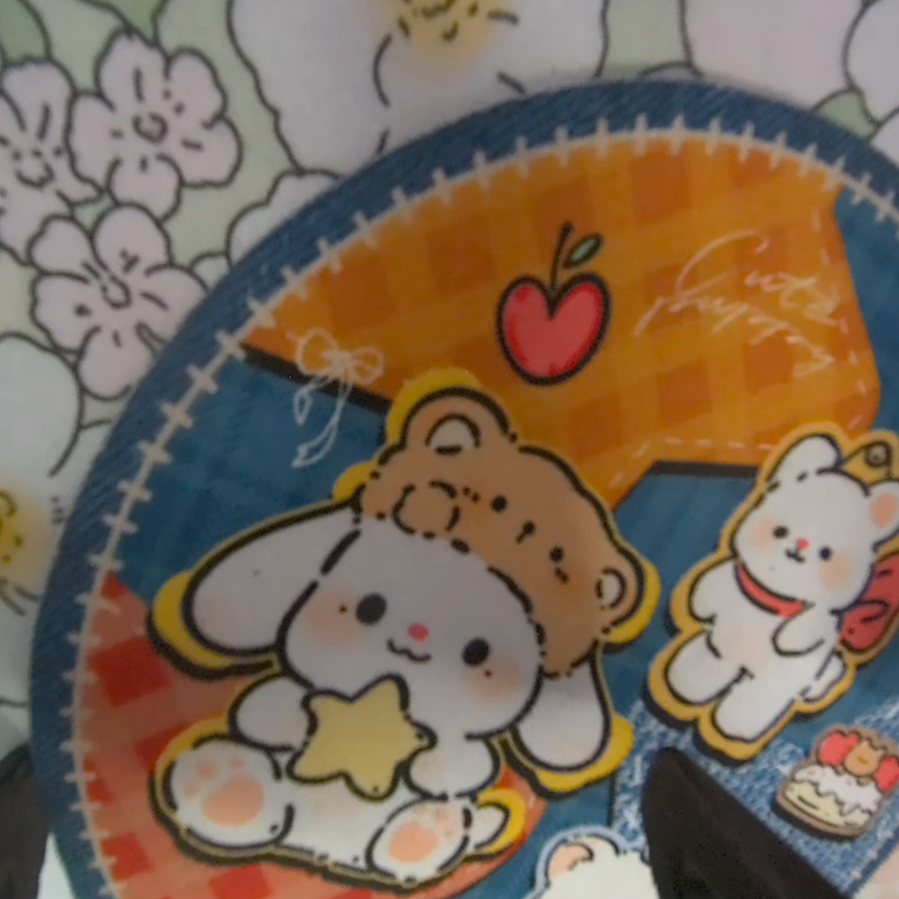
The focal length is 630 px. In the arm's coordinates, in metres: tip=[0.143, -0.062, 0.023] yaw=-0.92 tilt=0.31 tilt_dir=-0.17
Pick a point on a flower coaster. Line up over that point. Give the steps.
Flower coaster: at (56, 119)
Spot straight below the gripper: (354, 759)
Gap right in the image ≈ -0.033 m
Gap up in the image ≈ 0.087 m
Image right, in the arm's axes = (cos(yaw), sin(yaw)) = (cos(-0.92), sin(-0.92)) = (0.606, -0.796)
Image up, in the arm's axes = (-sin(yaw), cos(yaw)) = (0.796, 0.606)
Move = gap right × image right + gap up × image up = -0.033 × (0.606, -0.796) + 0.087 × (0.796, 0.606) = (0.049, 0.079) m
Goal = tip + move = (0.143, -0.062) + (0.049, 0.079) = (0.192, 0.017) m
Length of the move = √(0.049² + 0.079²) = 0.093 m
Already lined up (within 0.02 m)? 0.093 ≥ 0.02, so no
